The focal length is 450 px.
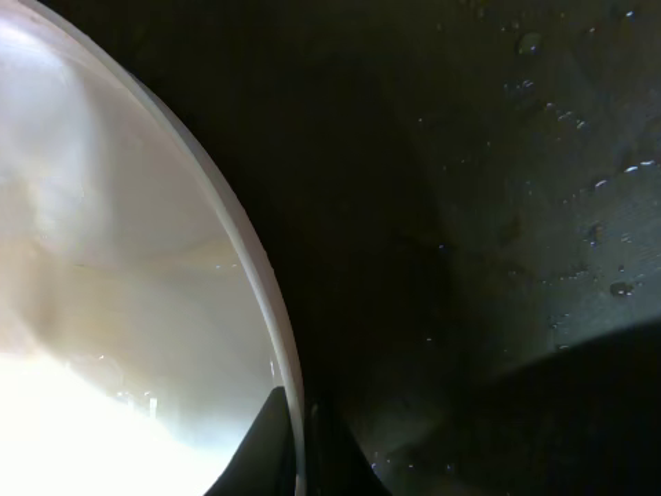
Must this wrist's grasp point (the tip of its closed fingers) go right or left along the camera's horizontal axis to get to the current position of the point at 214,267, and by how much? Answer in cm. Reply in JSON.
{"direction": "left", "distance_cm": 1.9}

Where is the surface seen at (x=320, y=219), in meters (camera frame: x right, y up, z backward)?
(-0.002, 0.006, -0.090)

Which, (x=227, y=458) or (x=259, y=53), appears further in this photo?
(x=227, y=458)

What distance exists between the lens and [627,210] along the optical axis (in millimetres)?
74

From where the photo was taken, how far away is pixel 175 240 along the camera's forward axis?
10.0 centimetres

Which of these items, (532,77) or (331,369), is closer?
(532,77)

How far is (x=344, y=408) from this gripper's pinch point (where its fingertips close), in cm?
1.0

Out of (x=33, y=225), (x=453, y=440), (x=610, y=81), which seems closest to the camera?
(x=610, y=81)

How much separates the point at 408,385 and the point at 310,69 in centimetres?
6.5

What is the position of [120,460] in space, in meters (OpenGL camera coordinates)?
(-0.058, -0.059, -0.119)

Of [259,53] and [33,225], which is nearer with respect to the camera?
[259,53]

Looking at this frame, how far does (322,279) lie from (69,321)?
7.3cm

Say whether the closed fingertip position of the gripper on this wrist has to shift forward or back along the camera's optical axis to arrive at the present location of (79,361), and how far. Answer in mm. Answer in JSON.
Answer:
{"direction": "forward", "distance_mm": 22}

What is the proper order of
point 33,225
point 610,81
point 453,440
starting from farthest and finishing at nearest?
point 33,225
point 453,440
point 610,81

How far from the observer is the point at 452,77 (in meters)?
0.077

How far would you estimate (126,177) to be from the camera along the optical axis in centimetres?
10.1

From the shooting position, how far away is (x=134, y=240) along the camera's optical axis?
10.4cm

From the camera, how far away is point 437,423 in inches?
3.60

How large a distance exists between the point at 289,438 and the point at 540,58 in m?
0.074

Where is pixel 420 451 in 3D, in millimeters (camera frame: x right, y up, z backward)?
(19, -42, -94)

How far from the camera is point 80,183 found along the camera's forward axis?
0.346 ft

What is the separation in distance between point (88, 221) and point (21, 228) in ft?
0.081

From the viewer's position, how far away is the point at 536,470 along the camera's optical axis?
0.087m

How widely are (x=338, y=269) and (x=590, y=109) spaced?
51 millimetres

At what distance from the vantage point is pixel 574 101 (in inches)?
2.86

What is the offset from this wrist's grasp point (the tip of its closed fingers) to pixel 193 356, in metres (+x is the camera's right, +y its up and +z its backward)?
(-0.026, 0.008, -0.011)
